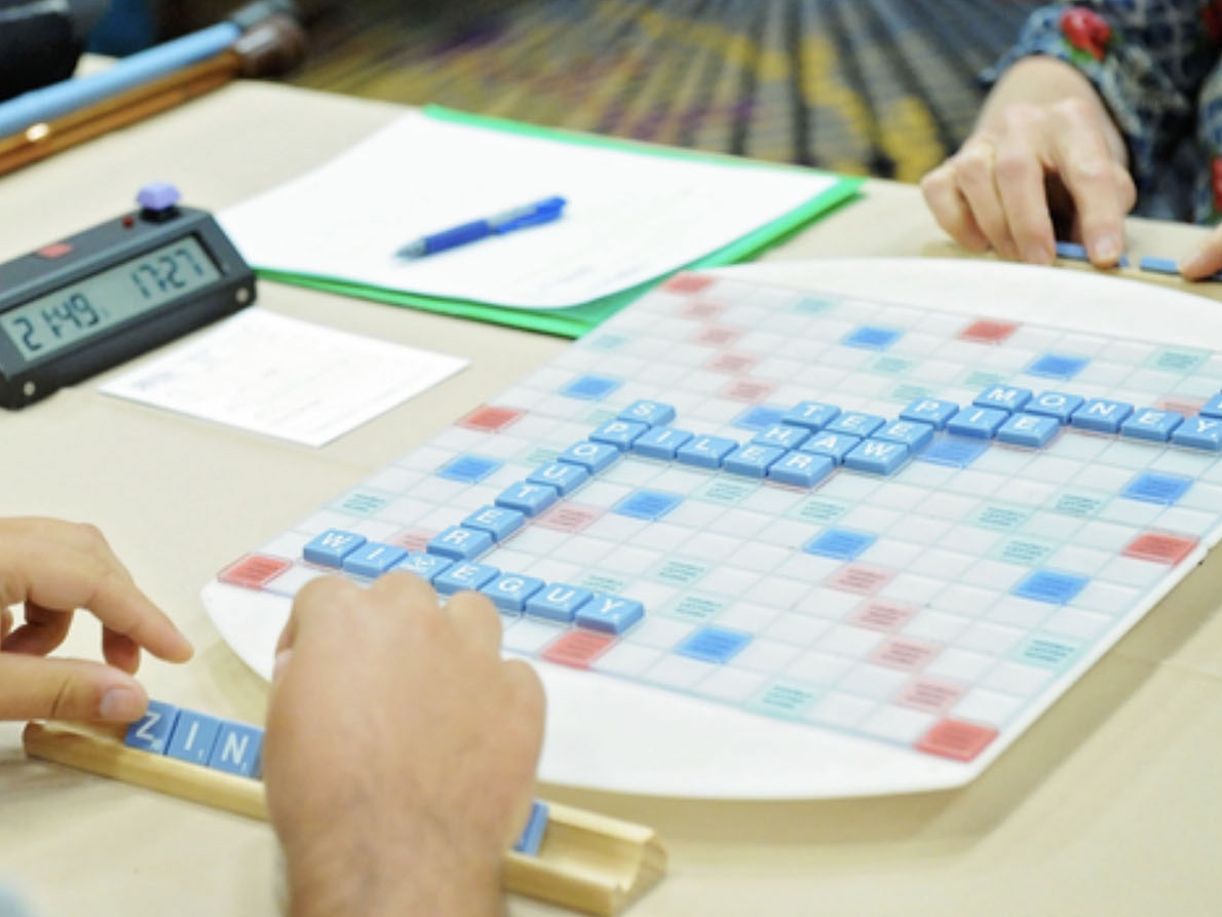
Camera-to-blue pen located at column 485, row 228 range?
From where the picture was taken, the blue pen located at column 485, row 228 is about 1.39 m away.
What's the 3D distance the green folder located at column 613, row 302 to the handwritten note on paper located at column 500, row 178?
From the green folder located at column 613, row 302 to the handwritten note on paper located at column 500, row 178 it is 0.19 m.
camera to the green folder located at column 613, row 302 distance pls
Along the camera's viewing axis, the green folder located at column 613, row 302 is 1.30 m out.
